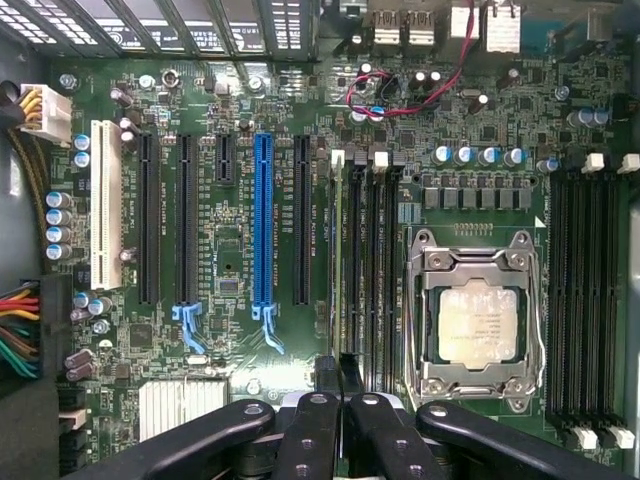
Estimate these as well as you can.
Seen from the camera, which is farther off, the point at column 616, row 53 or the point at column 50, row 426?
point at column 616, row 53
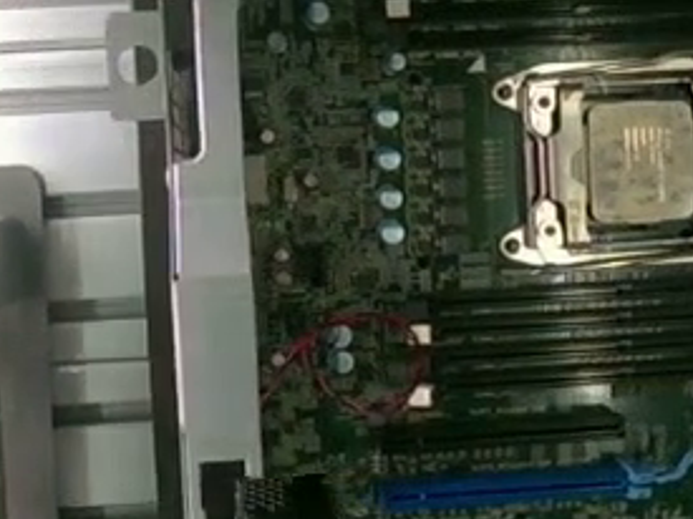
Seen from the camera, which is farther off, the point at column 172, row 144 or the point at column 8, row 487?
point at column 8, row 487
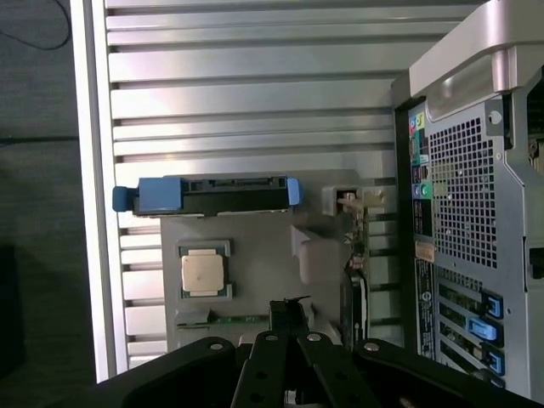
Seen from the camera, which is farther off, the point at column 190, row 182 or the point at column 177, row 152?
point at column 177, row 152
